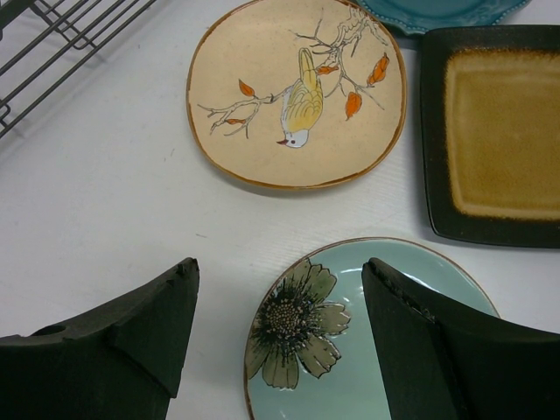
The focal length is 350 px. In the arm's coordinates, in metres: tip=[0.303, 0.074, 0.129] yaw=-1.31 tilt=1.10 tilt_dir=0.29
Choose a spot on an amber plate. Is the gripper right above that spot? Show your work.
Amber plate: pixel (491, 78)
Going straight down, the gripper lands at: (291, 282)
Gap right in the image ~ 0.185 m
Gap up in the image ~ 0.178 m
Image right, in the arm's axes = (cos(yaw), sin(yaw)) = (cos(-1.31), sin(-1.31)) = (0.258, -0.966)
Image up, in the arm's axes = (-sin(yaw), cos(yaw)) = (0.966, 0.258)
Move = gap right * image right + gap up * image up = 0.185 * (0.258, -0.966) + 0.178 * (0.966, 0.258) = (0.220, -0.133) m
New position = tip + move = (0.303, 0.074) + (0.220, -0.133) = (0.523, -0.059) m
Distance to move = sqrt(0.220**2 + (-0.133)**2) = 0.257 m
Lined up (within 0.02 m)? 0.257 >= 0.02, so no
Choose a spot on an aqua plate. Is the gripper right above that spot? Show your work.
Aqua plate: pixel (311, 365)
Going straight down, the gripper lands at: (291, 282)
Gap right in the image ~ 0.015 m
Gap up in the image ~ -0.064 m
Image right, in the arm's axes = (cos(yaw), sin(yaw)) = (cos(-1.31), sin(-1.31)) = (0.258, -0.966)
Image up, in the arm's axes = (-sin(yaw), cos(yaw)) = (0.966, 0.258)
Move = gap right * image right + gap up * image up = 0.015 * (0.258, -0.966) + (-0.064) * (0.966, 0.258) = (-0.058, -0.031) m
New position = tip + move = (0.303, 0.074) + (-0.058, -0.031) = (0.245, 0.043) m
Distance to move = sqrt((-0.058)**2 + (-0.031)**2) = 0.066 m
Lined up (within 0.02 m)? 0.066 >= 0.02, so no
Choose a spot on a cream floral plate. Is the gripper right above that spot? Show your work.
Cream floral plate: pixel (296, 83)
Going straight down, the gripper lands at: (291, 282)
Gap right in the image ~ 0.008 m
Gap up in the image ~ 0.188 m
Image right, in the arm's axes = (cos(yaw), sin(yaw)) = (cos(-1.31), sin(-1.31)) = (0.258, -0.966)
Image up, in the arm's axes = (-sin(yaw), cos(yaw)) = (0.966, 0.258)
Move = gap right * image right + gap up * image up = 0.008 * (0.258, -0.966) + 0.188 * (0.966, 0.258) = (0.184, 0.041) m
New position = tip + move = (0.303, 0.074) + (0.184, 0.041) = (0.487, 0.115) m
Distance to move = sqrt(0.184**2 + 0.041**2) = 0.189 m
Lined up (within 0.02 m)? 0.189 >= 0.02, so no
